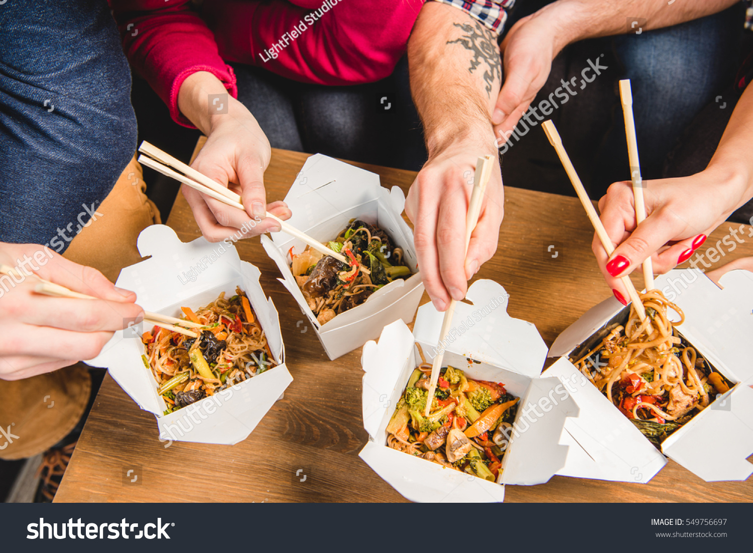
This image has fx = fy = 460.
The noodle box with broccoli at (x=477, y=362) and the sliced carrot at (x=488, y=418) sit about 4.7 centimeters from each other.
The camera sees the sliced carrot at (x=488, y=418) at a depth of 38.0 centimeters.
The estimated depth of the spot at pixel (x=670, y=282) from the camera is 37.8 centimeters.
